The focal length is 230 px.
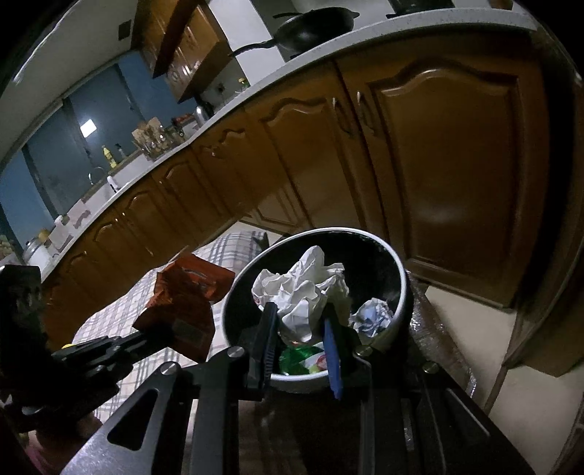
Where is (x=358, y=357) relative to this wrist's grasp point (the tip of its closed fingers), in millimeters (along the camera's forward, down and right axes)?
(-57, 2, 21)

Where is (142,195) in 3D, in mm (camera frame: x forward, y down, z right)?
(1264, -379, -1071)

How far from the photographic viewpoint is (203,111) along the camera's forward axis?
1.338 metres

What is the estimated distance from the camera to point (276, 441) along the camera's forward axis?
15.4 cm

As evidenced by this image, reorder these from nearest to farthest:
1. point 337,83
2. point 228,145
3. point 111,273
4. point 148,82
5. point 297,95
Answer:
1. point 337,83
2. point 297,95
3. point 228,145
4. point 111,273
5. point 148,82

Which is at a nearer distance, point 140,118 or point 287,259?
point 287,259

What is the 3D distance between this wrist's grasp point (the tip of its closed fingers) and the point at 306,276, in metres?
0.022

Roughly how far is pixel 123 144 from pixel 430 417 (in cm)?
233.5

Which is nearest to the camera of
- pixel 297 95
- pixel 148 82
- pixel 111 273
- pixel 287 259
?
pixel 287 259

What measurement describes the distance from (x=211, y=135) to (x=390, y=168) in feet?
3.161

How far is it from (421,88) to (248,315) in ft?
1.705

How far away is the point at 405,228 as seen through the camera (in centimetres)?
63.4

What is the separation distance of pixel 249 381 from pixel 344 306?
0.263ft

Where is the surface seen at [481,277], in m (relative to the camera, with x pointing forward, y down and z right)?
(0.504, 0.081, 0.548)

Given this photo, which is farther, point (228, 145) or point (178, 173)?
point (178, 173)

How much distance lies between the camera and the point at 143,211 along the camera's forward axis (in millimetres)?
1295

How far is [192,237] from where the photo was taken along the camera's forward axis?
5.145 ft

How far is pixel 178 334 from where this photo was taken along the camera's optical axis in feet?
0.508

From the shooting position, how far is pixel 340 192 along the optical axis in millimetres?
723

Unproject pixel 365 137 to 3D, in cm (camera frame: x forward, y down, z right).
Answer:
(50.8, -28.9, 17.5)

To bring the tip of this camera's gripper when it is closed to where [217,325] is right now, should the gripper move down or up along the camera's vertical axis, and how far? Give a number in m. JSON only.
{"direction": "down", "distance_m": 0.054}

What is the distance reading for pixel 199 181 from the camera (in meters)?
1.495

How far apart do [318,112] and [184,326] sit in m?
0.601

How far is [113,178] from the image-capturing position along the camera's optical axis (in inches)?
54.57

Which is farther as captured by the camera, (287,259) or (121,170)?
(121,170)

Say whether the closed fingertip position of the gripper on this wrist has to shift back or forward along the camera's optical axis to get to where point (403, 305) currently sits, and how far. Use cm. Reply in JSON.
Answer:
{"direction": "forward", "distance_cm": 4.4}

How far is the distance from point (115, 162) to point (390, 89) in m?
2.105
